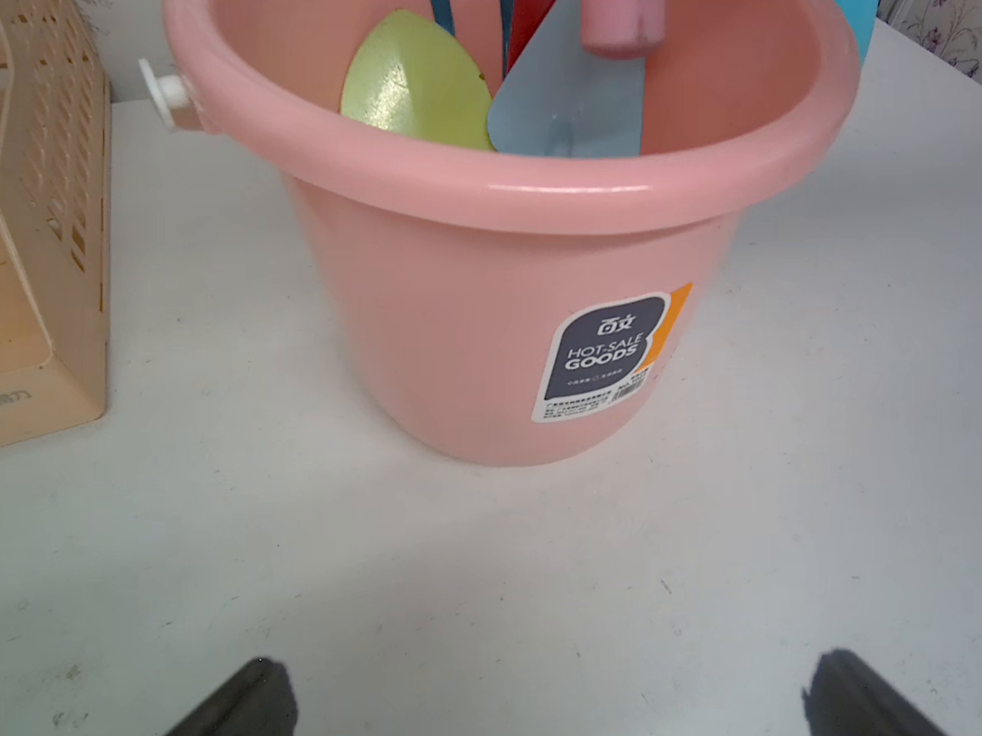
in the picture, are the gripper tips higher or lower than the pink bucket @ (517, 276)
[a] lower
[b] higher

[a]

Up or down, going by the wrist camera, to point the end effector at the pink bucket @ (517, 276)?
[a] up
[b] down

[a]

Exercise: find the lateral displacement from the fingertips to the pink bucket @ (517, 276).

left by 1.0 centimeters

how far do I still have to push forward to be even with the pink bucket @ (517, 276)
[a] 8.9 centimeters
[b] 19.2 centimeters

[a]

